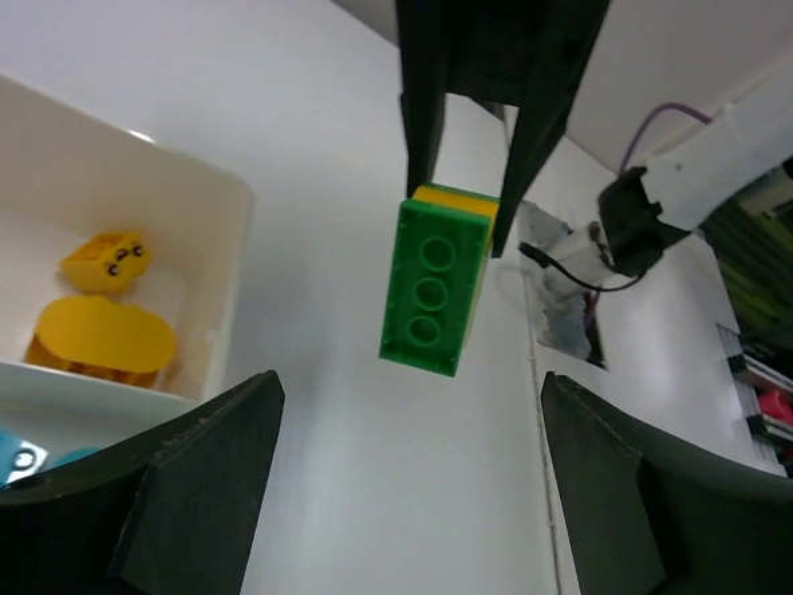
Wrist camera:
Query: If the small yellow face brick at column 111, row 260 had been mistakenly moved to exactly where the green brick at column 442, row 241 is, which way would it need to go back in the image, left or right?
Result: left
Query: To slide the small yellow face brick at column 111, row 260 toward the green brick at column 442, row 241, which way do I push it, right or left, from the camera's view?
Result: right
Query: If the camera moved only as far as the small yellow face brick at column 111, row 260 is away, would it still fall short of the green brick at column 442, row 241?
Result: no
